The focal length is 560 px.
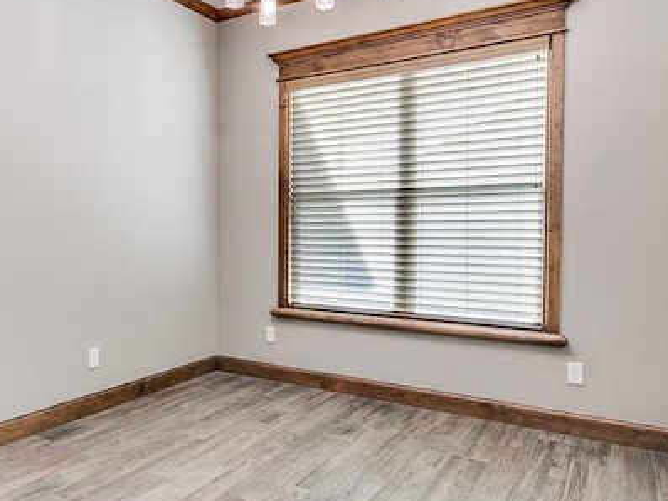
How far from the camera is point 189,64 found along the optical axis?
4.23 meters

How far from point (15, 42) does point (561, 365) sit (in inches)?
143

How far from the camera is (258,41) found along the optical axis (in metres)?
4.37

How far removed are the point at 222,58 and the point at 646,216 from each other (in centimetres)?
320

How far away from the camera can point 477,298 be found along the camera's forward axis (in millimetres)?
3754

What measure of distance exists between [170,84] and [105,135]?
0.79 metres

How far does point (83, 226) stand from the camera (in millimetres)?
3372

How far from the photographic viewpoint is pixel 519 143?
3582 mm

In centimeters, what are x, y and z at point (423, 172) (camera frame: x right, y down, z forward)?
(58, -53, 387)

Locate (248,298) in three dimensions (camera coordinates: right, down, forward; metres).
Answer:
(-0.71, 0.39, 4.52)

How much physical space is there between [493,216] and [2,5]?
10.3 feet

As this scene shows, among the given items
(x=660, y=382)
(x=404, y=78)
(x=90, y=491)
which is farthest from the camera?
(x=404, y=78)

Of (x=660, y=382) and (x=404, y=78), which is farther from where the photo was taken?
(x=404, y=78)

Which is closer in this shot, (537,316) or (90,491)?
(90,491)

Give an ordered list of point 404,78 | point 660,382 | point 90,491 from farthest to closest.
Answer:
point 404,78 > point 660,382 > point 90,491

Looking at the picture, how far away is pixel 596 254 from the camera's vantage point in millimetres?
3394

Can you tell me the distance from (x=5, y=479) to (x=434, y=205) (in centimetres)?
294

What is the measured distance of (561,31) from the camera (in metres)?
3.40

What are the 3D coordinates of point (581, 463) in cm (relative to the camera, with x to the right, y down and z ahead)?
(123, 107, 310)

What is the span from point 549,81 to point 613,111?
15.1 inches

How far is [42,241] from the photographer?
3103 millimetres

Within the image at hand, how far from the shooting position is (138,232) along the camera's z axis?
3.82 metres

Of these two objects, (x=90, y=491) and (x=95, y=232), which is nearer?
(x=90, y=491)
